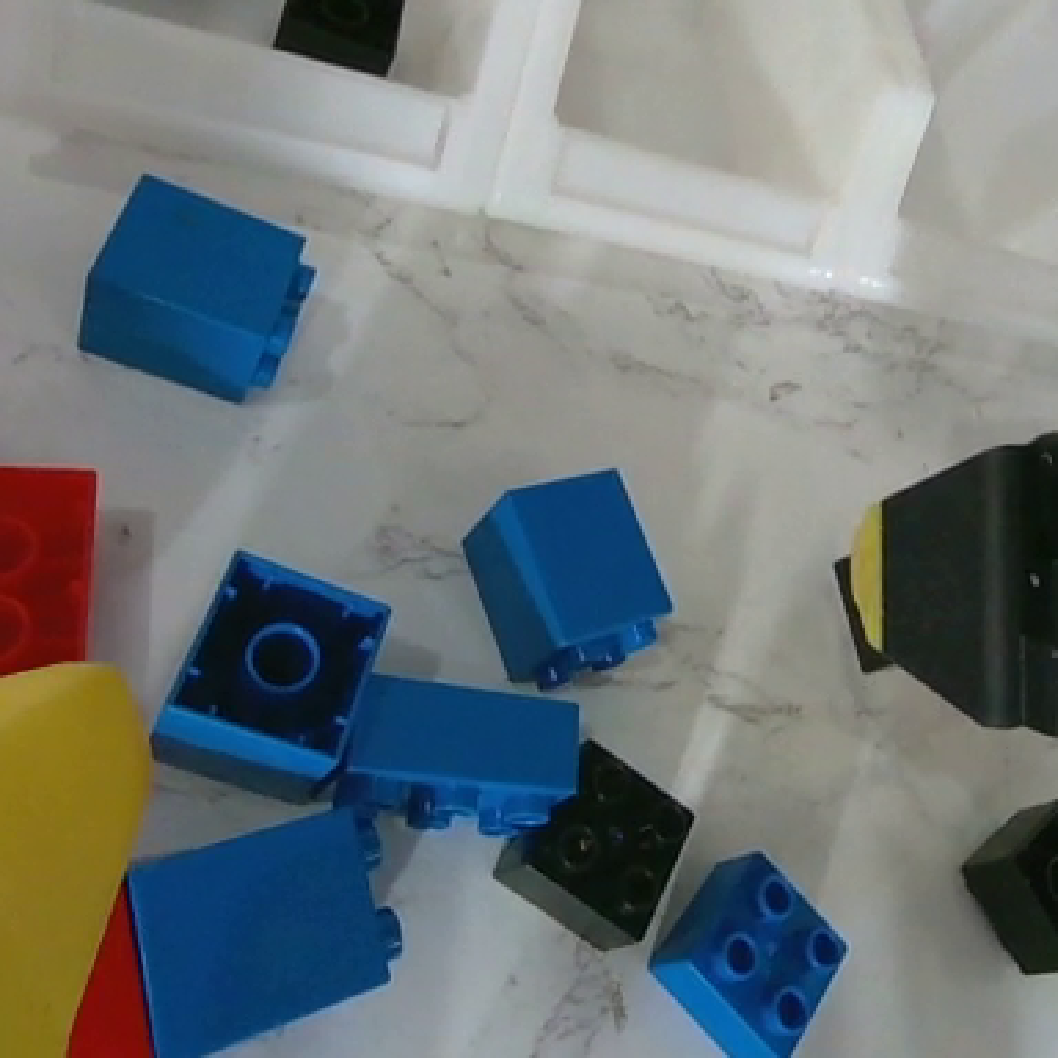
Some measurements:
> The blue brick at column 265, row 698 or the blue lego at column 196, row 287, farther from camera?
The more distant is the blue lego.
> How far does the blue brick at column 265, row 698 extend at its longest? A rough figure will do.
Around 4 centimetres long.
> Tell me if the blue brick at column 265, row 698 is wider than 1.5 centimetres.
Yes
